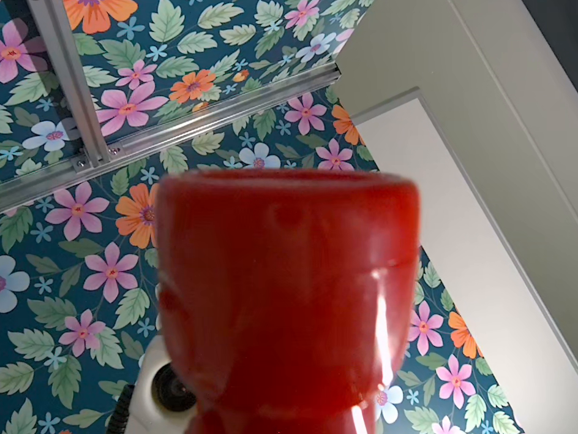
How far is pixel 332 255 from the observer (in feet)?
0.209

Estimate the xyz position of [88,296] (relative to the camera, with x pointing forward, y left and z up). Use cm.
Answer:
(73.2, 35.7, -13.4)

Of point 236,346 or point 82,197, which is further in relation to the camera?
point 82,197

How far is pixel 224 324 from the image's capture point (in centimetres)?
6.7

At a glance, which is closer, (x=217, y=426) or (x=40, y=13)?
(x=217, y=426)

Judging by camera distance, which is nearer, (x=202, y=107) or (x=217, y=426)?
(x=217, y=426)

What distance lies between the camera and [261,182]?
2.63 inches

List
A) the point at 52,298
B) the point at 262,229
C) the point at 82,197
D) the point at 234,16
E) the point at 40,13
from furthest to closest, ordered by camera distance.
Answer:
the point at 82,197
the point at 52,298
the point at 234,16
the point at 40,13
the point at 262,229

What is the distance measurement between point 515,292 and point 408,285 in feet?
3.751

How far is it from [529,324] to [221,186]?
118.7 centimetres

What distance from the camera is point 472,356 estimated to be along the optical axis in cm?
89.4

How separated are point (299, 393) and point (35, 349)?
0.783m

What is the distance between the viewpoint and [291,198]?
63 millimetres

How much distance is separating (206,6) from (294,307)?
0.566 m

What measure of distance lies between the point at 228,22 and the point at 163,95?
172 millimetres

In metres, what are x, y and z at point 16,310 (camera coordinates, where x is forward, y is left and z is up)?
(0.701, 0.465, -0.150)

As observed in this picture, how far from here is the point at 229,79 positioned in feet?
2.496

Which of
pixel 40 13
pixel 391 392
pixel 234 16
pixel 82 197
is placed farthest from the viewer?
pixel 391 392

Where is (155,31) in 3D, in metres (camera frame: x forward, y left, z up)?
(0.545, 0.175, 0.226)

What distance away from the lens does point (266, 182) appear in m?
0.067

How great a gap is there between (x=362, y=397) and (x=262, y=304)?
0.024 meters

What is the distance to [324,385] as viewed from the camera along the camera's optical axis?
67 millimetres

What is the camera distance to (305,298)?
0.064m
